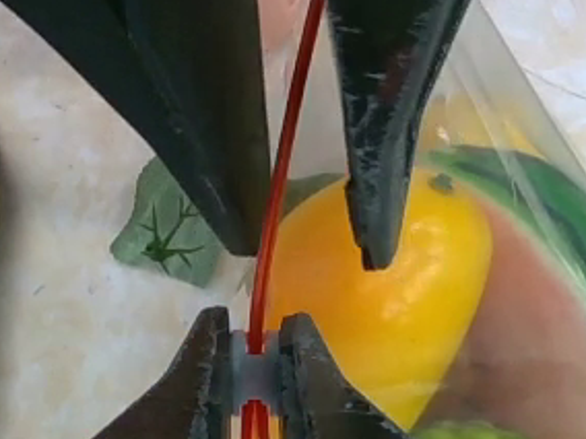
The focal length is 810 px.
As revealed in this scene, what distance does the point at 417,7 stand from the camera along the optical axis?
9.0cm

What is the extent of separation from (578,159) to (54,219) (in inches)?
10.25

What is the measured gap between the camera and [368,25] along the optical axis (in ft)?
0.311

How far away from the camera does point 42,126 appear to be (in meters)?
0.437

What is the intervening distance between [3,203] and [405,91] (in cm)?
37.0

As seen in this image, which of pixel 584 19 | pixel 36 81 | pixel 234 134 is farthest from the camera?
pixel 36 81

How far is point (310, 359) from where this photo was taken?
0.120 metres

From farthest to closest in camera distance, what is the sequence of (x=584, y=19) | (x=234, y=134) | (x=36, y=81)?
1. (x=36, y=81)
2. (x=584, y=19)
3. (x=234, y=134)

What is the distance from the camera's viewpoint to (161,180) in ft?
1.313

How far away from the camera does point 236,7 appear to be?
13.7 cm

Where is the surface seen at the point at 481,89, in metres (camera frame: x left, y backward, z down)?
(-0.086, -0.372, -0.059)

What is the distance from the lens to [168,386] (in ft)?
0.351

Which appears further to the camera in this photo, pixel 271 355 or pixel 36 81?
pixel 36 81

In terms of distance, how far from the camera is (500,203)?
9.26 inches

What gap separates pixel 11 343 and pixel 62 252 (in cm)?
5.4

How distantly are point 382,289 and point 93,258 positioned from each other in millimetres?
231

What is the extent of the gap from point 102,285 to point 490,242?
0.233m

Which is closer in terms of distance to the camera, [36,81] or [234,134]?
[234,134]

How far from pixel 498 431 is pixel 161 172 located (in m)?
0.218

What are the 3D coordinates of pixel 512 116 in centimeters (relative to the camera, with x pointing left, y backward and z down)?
(-9.8, -36.7, -4.6)

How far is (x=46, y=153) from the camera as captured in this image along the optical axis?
17.02 inches

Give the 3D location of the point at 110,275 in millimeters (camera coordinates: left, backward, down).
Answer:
(93, -406, 28)
